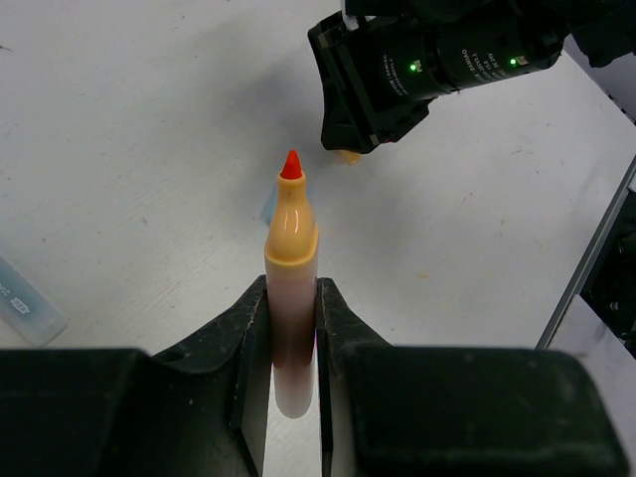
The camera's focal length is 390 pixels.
Give me the range from the camera to the spot at (529, 125).
[A] 29.2 in [B] 19.5 in
=> [B]
Give me the range from the camera to the spot at (302, 71).
[A] 9.3 in [B] 45.4 in [C] 15.8 in [D] 26.8 in
=> [C]
At what distance from the camera does the spot at (300, 240) appear?
[A] 4.0 in [B] 1.9 in
=> [A]
Taking 10 in as the threshold, is the spot at (284, 51) beyond it from the camera?
[A] No [B] Yes
=> [B]
Depth-wise, which is further back, the spot at (306, 147) or the spot at (236, 294)?
[A] the spot at (306, 147) [B] the spot at (236, 294)
=> [A]
